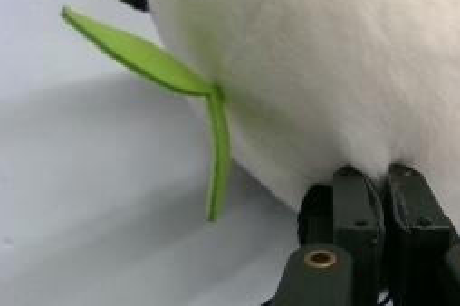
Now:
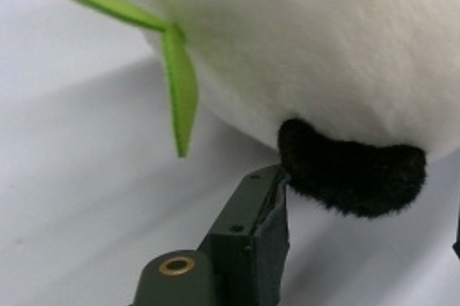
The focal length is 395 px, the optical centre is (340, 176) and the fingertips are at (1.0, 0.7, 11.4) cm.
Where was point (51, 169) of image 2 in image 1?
[46, 173]
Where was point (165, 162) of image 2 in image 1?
[164, 183]
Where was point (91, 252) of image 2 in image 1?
[85, 268]
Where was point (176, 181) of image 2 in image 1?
[171, 206]
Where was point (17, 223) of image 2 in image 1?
[6, 225]
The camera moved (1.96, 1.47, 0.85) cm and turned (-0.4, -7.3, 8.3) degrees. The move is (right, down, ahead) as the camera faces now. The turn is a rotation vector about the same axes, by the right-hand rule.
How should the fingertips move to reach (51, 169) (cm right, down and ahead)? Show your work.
In image 1: (46, 173)
Lens distortion: small
Corrected for the turn = (46, 173) rotated by (0.4, 7.3, -8.3) degrees = (120, 206)
Shift in x = 120 - 51 = 69 px
Pixels from centre = 120 - 340 = -220 px
Depth = (focal length * move right - pixels from centre * move ahead) / shift = (395 * 1.96 - (-220) * 0.85) / 69 = (774.2 - (-187)) / 69 = 961.2 / 69 = 13.9 cm
Right of the camera = (x - centre x) * depth / focal length = (51 - 340) * 13.9 / 395 = -10.2 cm
Down from the camera = (y - centre y) * depth / focal length = (169 - 176) * 13.9 / 395 = -0.2 cm
From the fingertips = (right, down, depth) - fingertips = (-10.2, -0.2, 13.9) - (1.0, 0.7, 11.4) = (-11.2, -0.9, 2.5) cm
Would the fingertips close on that exact spot? no
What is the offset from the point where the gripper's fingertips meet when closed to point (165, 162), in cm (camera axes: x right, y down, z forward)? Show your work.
In image 1: (164, 183)
Lens distortion: small
Corrected for the turn = (164, 183) rotated by (0.4, 7.3, -8.3) degrees = (224, 201)
Shift in x = 224 - 165 = 59 px
Pixels from centre = 224 - 340 = -116 px
Depth = (focal length * move right - pixels from centre * move ahead) / shift = (395 * 1.96 - (-116) * 0.85) / 59 = (774.2 - (-98.6)) / 59 = 872.8 / 59 = 14.8 cm
Right of the camera = (x - centre x) * depth / focal length = (165 - 340) * 14.8 / 395 = -6.6 cm
Down from the camera = (y - centre y) * depth / focal length = (162 - 176) * 14.8 / 395 = -0.5 cm
From the fingertips = (right, down, depth) - fingertips = (-6.6, -0.5, 14.8) - (1.0, 0.7, 11.4) = (-7.6, -1.2, 3.4) cm
Would the fingertips close on that exact spot? no
